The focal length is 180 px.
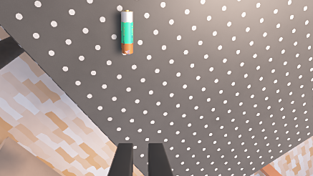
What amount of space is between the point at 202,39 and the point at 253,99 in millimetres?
163

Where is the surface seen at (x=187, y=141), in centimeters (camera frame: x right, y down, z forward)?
(5.5, 9.7, 34.4)

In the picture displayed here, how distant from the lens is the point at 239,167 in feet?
1.400

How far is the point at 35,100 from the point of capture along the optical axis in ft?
3.486

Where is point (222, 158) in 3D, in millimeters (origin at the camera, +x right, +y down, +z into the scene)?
(133, 143, 395)

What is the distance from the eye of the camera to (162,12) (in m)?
0.231

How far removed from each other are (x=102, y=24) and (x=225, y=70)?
200 mm

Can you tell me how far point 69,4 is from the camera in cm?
19.6

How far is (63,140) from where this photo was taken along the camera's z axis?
4.049ft

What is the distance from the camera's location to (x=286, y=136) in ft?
1.403

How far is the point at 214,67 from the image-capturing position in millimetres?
292

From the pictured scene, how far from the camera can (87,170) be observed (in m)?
1.406

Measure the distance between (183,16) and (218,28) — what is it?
5.7cm

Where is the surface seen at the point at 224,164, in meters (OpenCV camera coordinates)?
(0.139, 0.160, 0.406)

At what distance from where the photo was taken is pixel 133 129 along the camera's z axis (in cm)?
29.6
